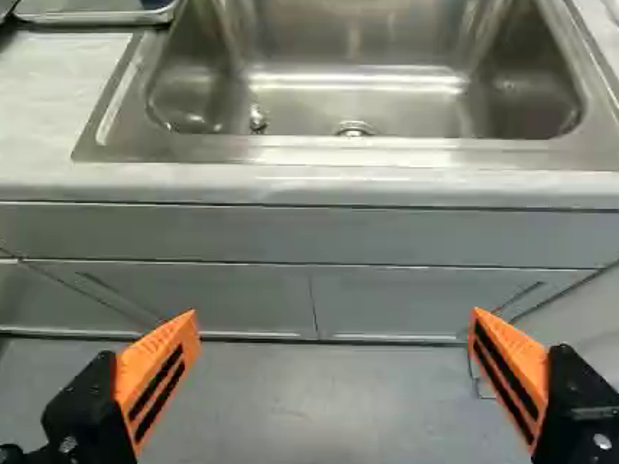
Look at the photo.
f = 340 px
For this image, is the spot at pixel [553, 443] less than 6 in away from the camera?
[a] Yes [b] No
a
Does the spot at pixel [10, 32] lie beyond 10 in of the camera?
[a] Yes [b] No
a
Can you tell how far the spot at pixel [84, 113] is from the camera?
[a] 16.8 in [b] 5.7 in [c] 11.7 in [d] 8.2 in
a
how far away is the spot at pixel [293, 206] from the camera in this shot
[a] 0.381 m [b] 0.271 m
a
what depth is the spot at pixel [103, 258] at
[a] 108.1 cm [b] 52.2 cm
b
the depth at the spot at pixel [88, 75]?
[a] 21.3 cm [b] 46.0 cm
b
